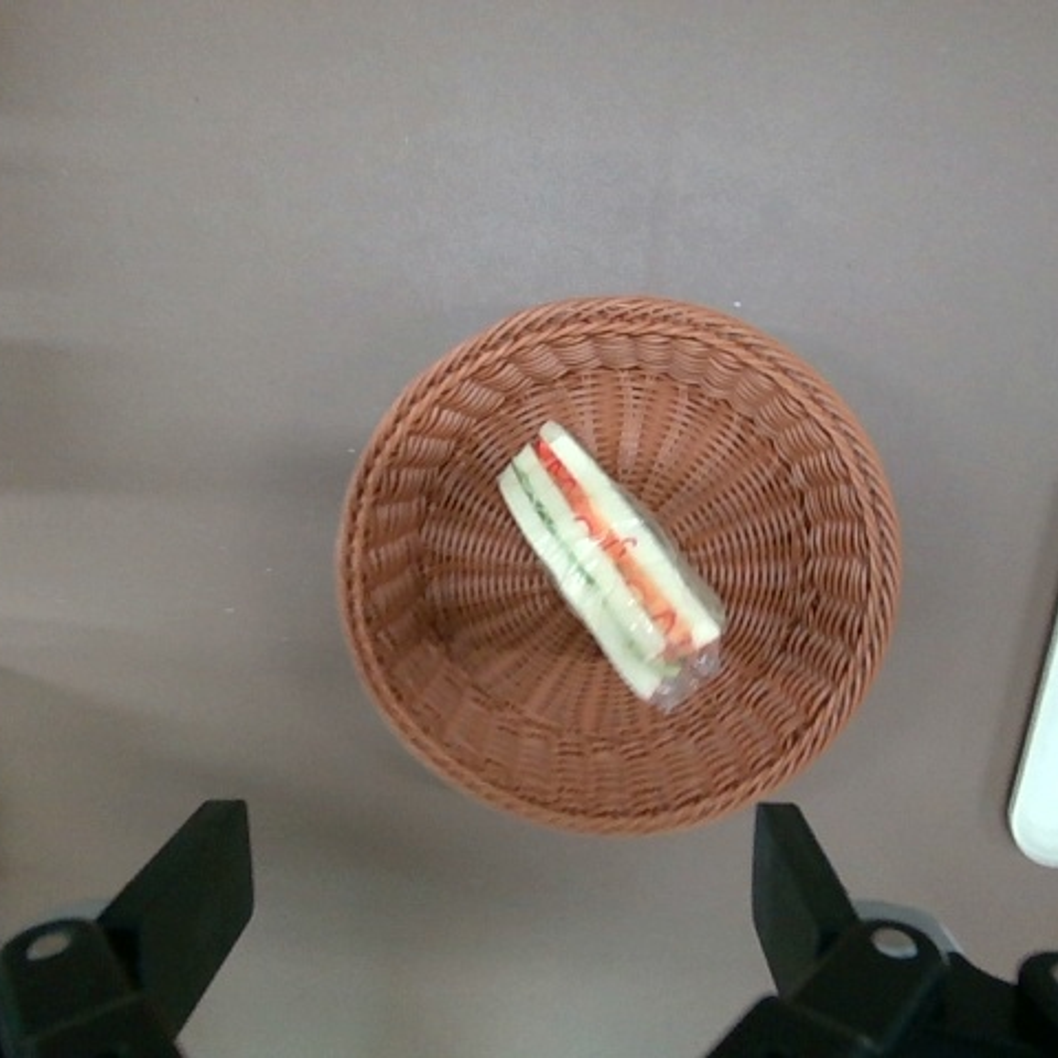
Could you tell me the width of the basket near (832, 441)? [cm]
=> Around 28.8 cm, I'd say.
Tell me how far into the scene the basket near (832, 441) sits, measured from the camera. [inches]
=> Depth: 16.7 in.
